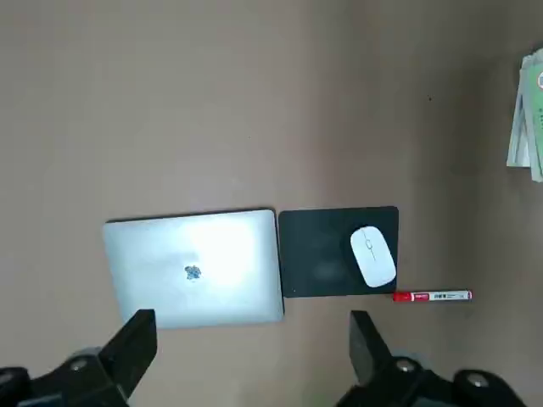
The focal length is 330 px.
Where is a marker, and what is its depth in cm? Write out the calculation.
Location: (464, 294)
Opposite edges: (393, 296), (472, 295)
Span in pixels = √((472 − 393)² + (296 − 295)²) = 79 px
True span ≈ 14.3 cm
Depth = focal length × true span / span in pixels = 330 × 14.3 / 79 = 59.7 cm
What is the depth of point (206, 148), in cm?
55.2
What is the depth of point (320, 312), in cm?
61.0
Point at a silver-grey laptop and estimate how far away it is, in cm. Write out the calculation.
Location: (204, 270)
Opposite edges: (113, 278), (278, 264)
Span in pixels = √((278 − 113)² + (278 − 264)²) = 166 px
True span ≈ 30.2 cm
Depth = focal length × true span / span in pixels = 330 × 30.2 / 166 = 60.0 cm
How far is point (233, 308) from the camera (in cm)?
60.1
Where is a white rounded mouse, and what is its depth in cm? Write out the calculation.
Location: (368, 243)
Opposite edges: (362, 227), (384, 284)
Span in pixels = √((384 − 362)² + (284 − 227)²) = 61 px
True span ≈ 11.1 cm
Depth = focal length × true span / span in pixels = 330 × 11.1 / 61 = 60.0 cm
